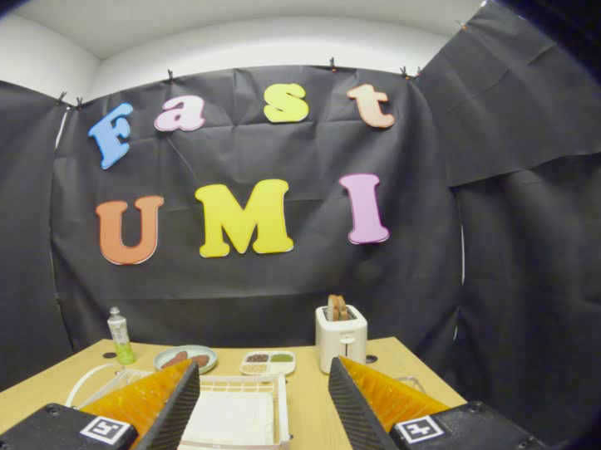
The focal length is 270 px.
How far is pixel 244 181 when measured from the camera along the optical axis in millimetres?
990

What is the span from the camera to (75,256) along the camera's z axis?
839mm

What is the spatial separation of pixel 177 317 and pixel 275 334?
385 millimetres

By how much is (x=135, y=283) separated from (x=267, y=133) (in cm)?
87.0

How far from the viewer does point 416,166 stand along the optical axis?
3.488ft

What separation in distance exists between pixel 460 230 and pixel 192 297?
3.737 ft

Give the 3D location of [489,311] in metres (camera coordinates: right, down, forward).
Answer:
(0.735, 0.333, 0.773)

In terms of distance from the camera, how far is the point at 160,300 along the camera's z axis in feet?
2.908

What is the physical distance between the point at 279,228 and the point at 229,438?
787mm

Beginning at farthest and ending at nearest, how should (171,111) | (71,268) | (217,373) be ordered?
1. (171,111)
2. (71,268)
3. (217,373)

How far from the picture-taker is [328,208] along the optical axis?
3.298ft

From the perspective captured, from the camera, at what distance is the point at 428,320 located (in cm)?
95.7

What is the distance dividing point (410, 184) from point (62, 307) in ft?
5.455

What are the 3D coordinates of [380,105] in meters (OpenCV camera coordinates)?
(0.388, -0.653, 1.105)

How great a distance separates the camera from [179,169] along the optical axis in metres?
0.967

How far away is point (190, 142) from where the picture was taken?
38.87 inches

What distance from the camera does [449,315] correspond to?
958 millimetres

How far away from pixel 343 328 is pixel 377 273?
17.19 inches

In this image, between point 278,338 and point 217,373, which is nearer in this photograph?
point 217,373

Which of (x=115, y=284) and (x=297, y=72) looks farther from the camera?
(x=297, y=72)

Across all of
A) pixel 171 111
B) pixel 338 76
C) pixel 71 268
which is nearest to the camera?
pixel 71 268

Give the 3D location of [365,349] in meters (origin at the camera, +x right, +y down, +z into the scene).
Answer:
(0.177, 0.357, 0.602)

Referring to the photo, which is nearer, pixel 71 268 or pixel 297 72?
pixel 71 268
